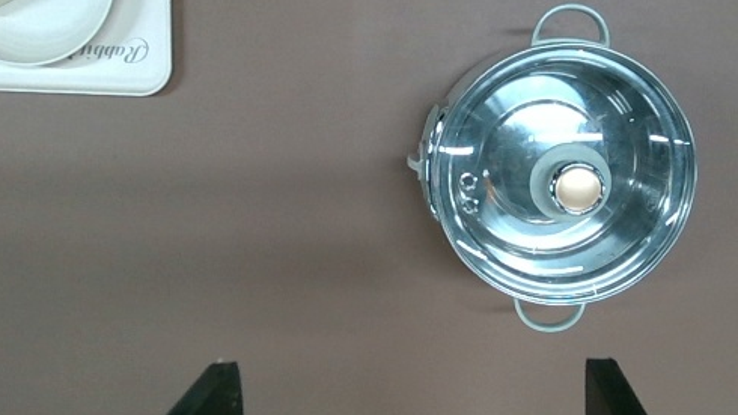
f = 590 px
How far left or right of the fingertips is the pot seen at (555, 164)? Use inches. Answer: 3.9 inches to the right
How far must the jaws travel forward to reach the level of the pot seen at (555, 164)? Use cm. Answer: approximately 32.8 centimetres
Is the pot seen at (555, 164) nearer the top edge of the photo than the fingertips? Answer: yes
